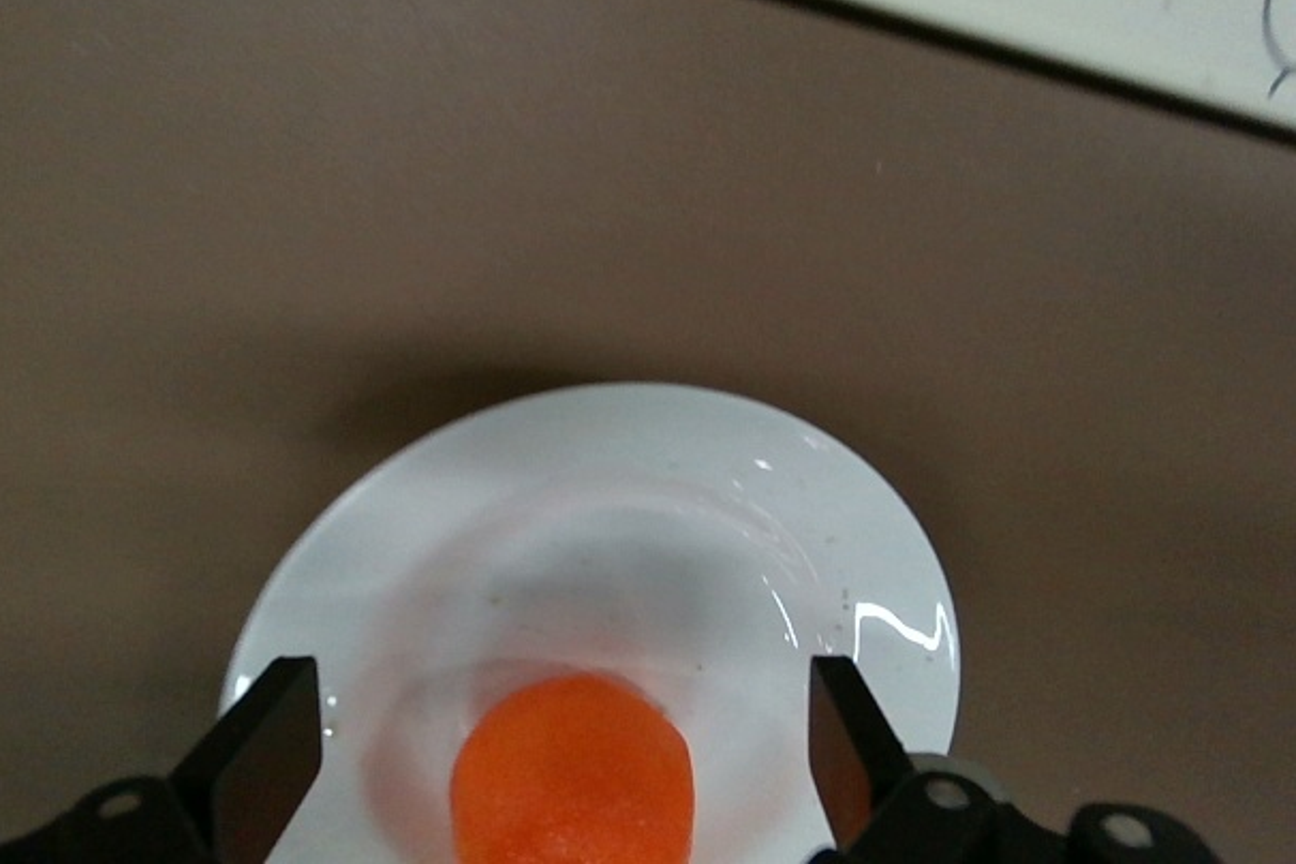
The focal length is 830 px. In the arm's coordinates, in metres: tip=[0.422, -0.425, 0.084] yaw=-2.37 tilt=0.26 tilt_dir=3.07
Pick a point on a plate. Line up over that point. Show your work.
Plate: pixel (681, 542)
Where the gripper would land: (532, 492)
Gap right in the image ≈ 0.047 m
Gap up in the image ≈ -0.026 m
Image right, in the arm's axes = (cos(yaw), sin(yaw)) = (cos(-2.37), sin(-2.37)) = (-0.717, -0.697)
Image up, in the arm's axes = (-sin(yaw), cos(yaw)) = (0.697, -0.717)
Move = gap right × image right + gap up × image up = 0.047 × (-0.717, -0.697) + (-0.026) × (0.697, -0.717) = (-0.052, -0.014) m
Goal = tip + move = (0.422, -0.425) + (-0.052, -0.014) = (0.370, -0.439) m
Length of the move = √((-0.052)² + (-0.014)²) = 0.054 m
Lined up to begin with (within 0.02 m)? 0.054 ≥ 0.02, so no
